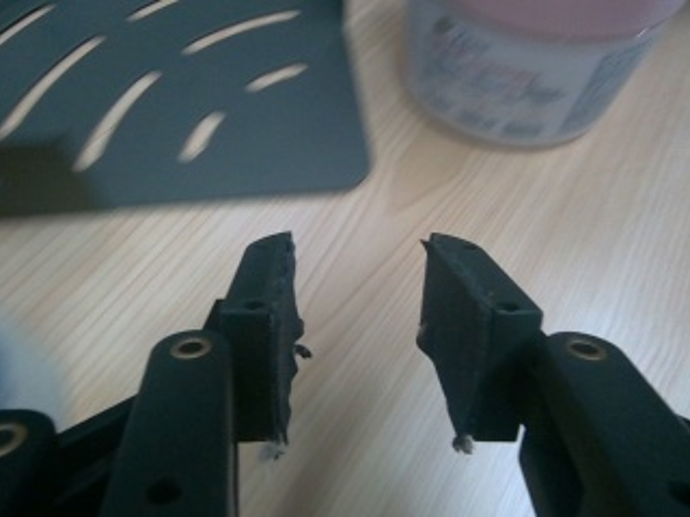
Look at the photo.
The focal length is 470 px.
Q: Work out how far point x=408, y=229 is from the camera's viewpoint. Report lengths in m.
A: The camera is 0.171 meters from point x=408, y=229.
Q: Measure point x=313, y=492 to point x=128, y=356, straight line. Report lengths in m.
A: ~0.069 meters
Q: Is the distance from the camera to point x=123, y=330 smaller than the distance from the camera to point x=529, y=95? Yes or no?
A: Yes.
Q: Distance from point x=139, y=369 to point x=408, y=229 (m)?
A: Just about 0.102 meters.
